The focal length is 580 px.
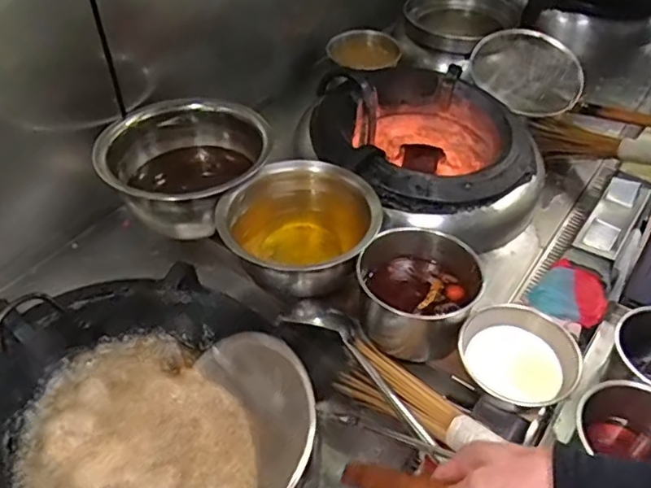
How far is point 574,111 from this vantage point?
1381mm

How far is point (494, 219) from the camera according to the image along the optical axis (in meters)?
1.146

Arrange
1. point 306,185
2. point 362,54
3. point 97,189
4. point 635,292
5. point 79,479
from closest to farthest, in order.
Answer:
1. point 79,479
2. point 306,185
3. point 97,189
4. point 362,54
5. point 635,292

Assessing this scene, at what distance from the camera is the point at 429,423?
2.652 feet

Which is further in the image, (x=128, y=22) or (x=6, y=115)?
(x=128, y=22)

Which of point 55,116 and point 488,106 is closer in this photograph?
point 55,116

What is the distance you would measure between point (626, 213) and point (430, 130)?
48.4 cm

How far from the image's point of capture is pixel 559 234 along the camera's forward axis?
1218 mm

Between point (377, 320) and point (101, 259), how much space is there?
0.598 meters

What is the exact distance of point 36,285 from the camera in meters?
1.156

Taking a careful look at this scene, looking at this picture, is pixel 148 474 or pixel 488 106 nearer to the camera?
pixel 148 474

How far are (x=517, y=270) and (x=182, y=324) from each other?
25.71 inches

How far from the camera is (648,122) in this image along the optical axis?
127.0cm

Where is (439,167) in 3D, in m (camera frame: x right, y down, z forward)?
(0.293, -0.195, 1.495)

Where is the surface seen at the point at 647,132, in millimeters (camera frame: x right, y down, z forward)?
(712, -247, 1292)

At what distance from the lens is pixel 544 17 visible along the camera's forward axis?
71.29 inches

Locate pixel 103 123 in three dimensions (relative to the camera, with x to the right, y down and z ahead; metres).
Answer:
(-0.413, -0.225, 1.089)

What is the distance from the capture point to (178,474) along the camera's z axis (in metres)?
0.735

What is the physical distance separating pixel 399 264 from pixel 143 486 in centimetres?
50.3

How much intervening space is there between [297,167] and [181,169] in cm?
29.2

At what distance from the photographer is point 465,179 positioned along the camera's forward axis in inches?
44.61

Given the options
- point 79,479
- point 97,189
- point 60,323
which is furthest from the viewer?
point 97,189

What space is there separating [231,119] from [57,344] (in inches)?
20.74
